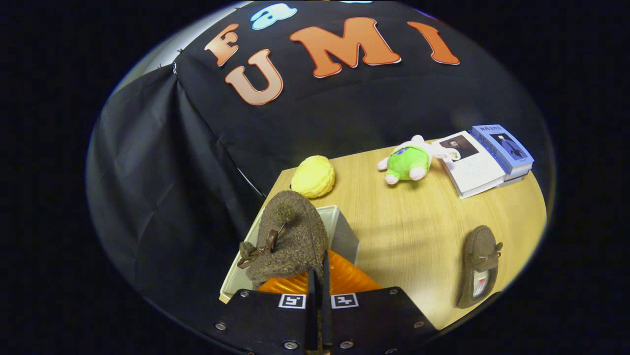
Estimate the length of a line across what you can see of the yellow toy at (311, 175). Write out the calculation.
True size ≈ 14.0 cm
Edges: (297, 168), (333, 186)
Apparent size = √((333 − 297)² + (186 − 168)²) = 40 px
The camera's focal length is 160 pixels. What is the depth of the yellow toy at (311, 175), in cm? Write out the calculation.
Distance from the camera = focal length × true size ÷ apparent size = 160 × 14.0 ÷ 40 = 56.0 cm
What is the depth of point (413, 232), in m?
0.32
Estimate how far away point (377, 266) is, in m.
0.30
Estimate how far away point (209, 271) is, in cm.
59.0
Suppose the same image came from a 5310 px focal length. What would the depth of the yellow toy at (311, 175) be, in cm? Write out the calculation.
Distance from the camera = focal length × true size ÷ apparent size = 5310 × 14.0 ÷ 40 = 1858.5 cm
